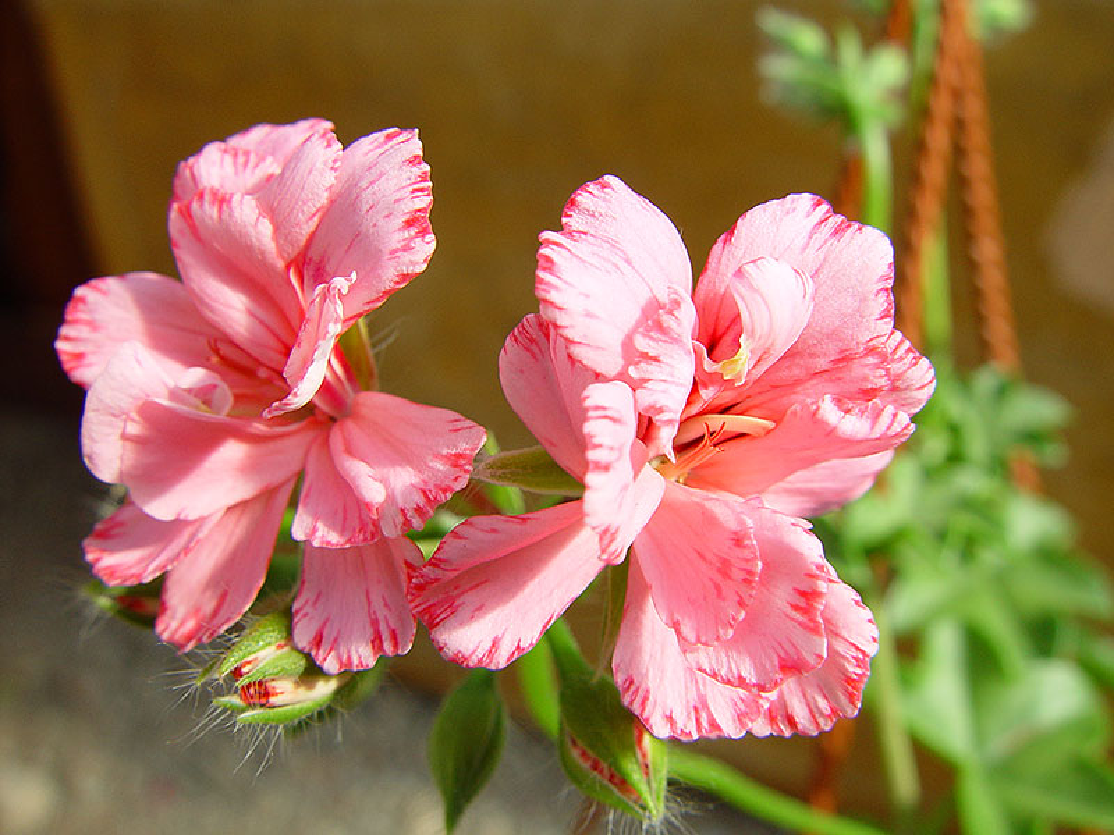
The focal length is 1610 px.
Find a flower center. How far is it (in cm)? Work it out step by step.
Position in the image: (706, 441)
Opposite edges: (655, 468), (772, 420)
Apparent size = sqrt((772 - 655)^2 + (468 - 420)^2) = 126 px
True size ≈ 1.2 cm
Distance = focal length * true size / apparent size = 1610 * 1.2 / 126 = 15.3 cm
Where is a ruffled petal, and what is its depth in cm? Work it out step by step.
Position in the image: (621, 297)
Opposite edges: (585, 185), (666, 450)
Apparent size = sqrt((666 - 585)^2 + (450 - 185)^2) = 277 px
True size ≈ 2.4 cm
Distance = focal length * true size / apparent size = 1610 * 2.4 / 277 = 13.9 cm
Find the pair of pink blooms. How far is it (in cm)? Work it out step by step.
Position in the image: (573, 370)
Opposite edges: (57, 350), (865, 489)
Apparent size = sqrt((865 - 57)^2 + (489 - 350)^2) = 820 px
True size ≈ 7.4 cm
Distance = focal length * true size / apparent size = 1610 * 7.4 / 820 = 14.5 cm
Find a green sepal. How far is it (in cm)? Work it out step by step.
Position in the image: (606, 738)
Opposite edges: (549, 632), (649, 820)
Apparent size = sqrt((649 - 549)^2 + (820 - 632)^2) = 213 px
True size ≈ 2.1 cm
Distance = focal length * true size / apparent size = 1610 * 2.1 / 213 = 15.9 cm
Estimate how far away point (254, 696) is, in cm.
15.5
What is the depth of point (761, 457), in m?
0.15
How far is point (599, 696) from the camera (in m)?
0.16
